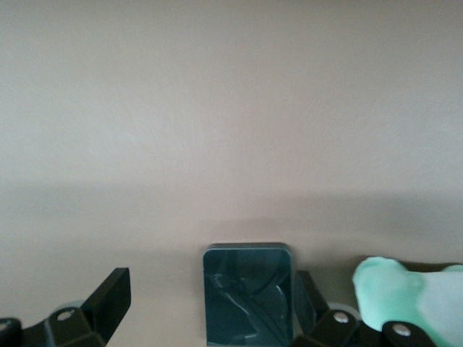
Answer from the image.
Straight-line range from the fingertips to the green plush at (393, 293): 0.112 metres.
